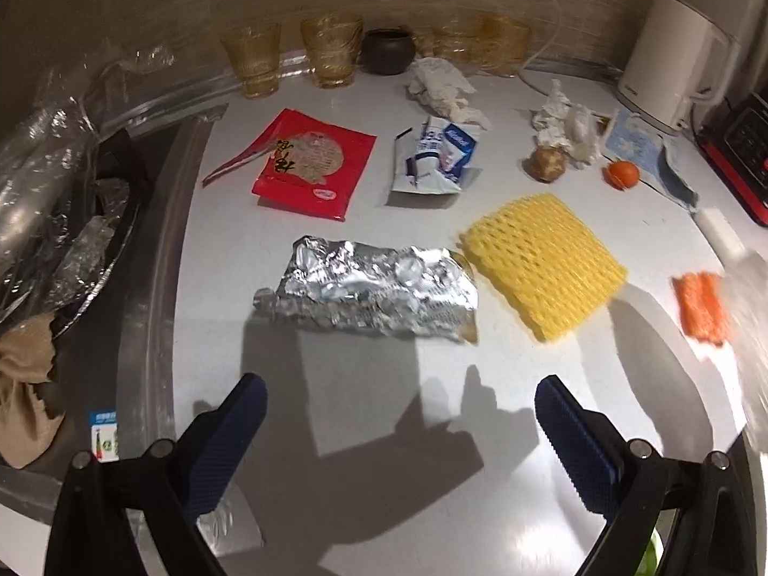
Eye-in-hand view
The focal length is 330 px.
Query: Do you know how wide the crumpled foil sheet is?
Result: 54 millimetres
Query: Say how far the sink at pixel column 166, row 236 is from the small orange at pixel column 622, row 173.
Result: 417 millimetres
Query: Estimate depth: the wipes pouch.
Result: 219 millimetres
Query: Out of the small orange and the crumpled foil sheet, which is closer in?
Result: the crumpled foil sheet
Query: Measure the red packet at pixel column 310, row 160 to the crumpled foil sheet at pixel column 375, row 294, straight line.
Result: 131 millimetres
